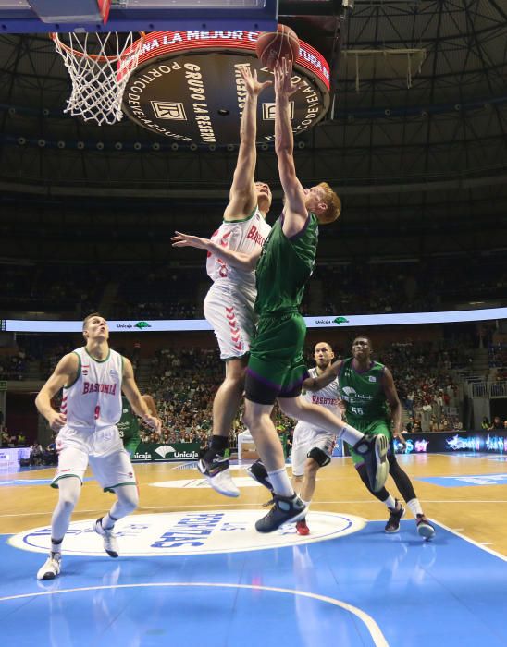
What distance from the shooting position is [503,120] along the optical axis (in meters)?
27.0

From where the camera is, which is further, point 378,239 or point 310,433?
point 378,239

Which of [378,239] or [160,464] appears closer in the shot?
[160,464]

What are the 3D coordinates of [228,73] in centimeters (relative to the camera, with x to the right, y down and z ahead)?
(-35, -341, 851)

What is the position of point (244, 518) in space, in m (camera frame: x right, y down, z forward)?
(-0.12, 2.58, 8.27)

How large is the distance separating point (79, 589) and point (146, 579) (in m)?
0.54

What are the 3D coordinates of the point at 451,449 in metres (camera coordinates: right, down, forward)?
(7.83, 4.98, 24.61)

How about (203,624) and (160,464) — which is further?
(160,464)

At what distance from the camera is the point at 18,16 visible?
3.96 meters

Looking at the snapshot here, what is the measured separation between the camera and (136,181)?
27.8 m

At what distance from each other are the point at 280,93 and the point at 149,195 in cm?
2583

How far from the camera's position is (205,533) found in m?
7.19

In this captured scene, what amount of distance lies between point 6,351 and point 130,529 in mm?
27270

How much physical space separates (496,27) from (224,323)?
21.4 m

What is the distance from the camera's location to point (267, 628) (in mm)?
3723

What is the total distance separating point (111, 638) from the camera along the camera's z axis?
3.63 meters

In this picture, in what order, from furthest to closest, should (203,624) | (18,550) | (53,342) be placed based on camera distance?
(53,342)
(18,550)
(203,624)

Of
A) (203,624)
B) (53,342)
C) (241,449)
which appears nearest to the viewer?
(203,624)

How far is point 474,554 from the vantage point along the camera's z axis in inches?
222

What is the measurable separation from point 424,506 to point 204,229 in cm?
2669

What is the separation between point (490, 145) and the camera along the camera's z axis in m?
28.8

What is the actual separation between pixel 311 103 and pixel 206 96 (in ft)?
4.99

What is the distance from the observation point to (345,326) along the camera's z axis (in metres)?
33.2
